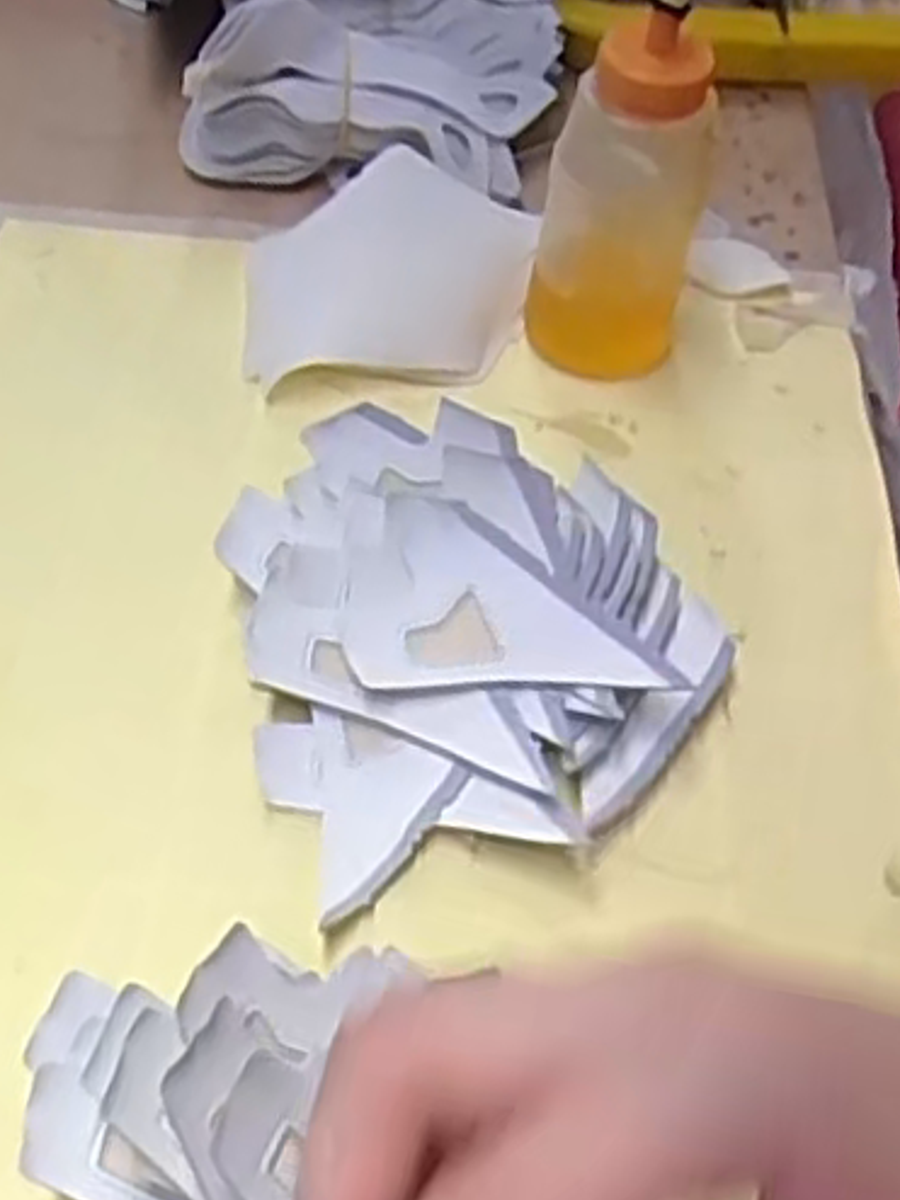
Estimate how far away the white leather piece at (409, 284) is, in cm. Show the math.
Opposite edges: (246, 267), (531, 267)
Physical size ≈ 10.1 cm
Size in the image = 531 - 246 = 285 px
Focal length ≈ 1440 px
Depth = focal length · physical size / size in the image = 1440 · 10.1 / 285 = 51.0 cm
